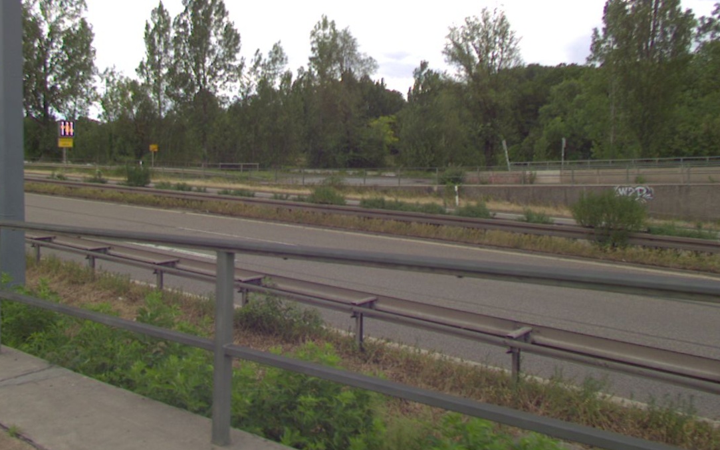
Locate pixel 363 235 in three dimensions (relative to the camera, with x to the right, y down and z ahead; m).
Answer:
(0.09, 0.33, 22.17)

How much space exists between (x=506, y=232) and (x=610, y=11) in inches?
1236

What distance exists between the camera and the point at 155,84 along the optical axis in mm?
68527

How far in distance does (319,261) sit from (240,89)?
169 ft

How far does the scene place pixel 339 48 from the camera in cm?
5795

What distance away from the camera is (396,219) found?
22.2 metres

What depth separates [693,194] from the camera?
100ft

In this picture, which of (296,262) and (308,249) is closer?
(296,262)

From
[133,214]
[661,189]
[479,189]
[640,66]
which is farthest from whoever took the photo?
[640,66]

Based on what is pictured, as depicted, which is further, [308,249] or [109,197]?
[109,197]

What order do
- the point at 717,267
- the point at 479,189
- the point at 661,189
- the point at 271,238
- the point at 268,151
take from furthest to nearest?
the point at 268,151 → the point at 479,189 → the point at 661,189 → the point at 271,238 → the point at 717,267

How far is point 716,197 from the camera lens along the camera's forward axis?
98.8 feet

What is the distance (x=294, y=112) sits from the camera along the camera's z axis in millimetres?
71092

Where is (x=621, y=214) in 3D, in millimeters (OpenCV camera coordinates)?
(6747, -304, 18028)

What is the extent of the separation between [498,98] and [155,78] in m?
38.7

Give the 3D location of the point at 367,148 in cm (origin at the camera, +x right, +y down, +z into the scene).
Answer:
(62, -645, 5752)

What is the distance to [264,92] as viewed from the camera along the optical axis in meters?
64.3

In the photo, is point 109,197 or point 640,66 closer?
point 109,197

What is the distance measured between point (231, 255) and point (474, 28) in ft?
124

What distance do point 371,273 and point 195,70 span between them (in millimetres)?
51811

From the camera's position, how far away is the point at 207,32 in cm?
6352

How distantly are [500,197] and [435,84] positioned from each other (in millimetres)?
18518

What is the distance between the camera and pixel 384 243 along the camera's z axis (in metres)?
20.6
